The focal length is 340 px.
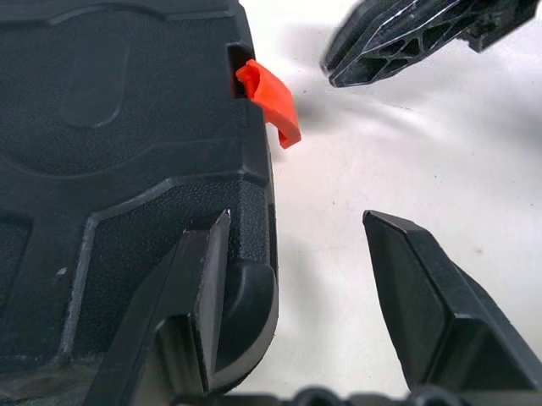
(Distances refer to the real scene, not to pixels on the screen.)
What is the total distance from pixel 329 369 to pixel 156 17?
0.561ft

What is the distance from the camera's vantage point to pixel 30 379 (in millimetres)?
83

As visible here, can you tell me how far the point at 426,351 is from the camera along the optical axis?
67 millimetres

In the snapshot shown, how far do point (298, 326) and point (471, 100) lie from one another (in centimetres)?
18.8

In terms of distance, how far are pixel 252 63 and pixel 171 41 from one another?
0.036 meters

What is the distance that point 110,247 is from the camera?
9.2 centimetres

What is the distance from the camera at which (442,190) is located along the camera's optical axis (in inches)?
7.18

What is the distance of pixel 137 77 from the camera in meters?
0.133

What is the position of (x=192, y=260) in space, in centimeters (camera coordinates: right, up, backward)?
(-1.7, -1.3, -7.3)

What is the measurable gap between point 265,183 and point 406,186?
0.102 metres

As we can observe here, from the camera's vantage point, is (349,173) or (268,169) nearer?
(268,169)

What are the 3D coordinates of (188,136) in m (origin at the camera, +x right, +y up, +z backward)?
(-0.029, 0.023, -0.116)

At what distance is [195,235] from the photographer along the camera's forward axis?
84mm

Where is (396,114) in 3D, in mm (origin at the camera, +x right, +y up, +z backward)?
(79, 56, -212)

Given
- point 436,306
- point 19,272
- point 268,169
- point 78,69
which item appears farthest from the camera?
point 78,69

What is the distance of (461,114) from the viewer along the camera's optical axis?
214mm

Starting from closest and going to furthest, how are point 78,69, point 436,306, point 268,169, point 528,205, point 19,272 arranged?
point 436,306 → point 19,272 → point 268,169 → point 78,69 → point 528,205

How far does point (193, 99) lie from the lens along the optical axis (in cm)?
12.7

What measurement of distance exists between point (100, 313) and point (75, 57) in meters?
0.113

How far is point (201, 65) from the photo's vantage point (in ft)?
0.452

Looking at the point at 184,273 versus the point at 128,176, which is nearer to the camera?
the point at 184,273

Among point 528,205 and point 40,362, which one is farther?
point 528,205

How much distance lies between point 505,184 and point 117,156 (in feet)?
0.645
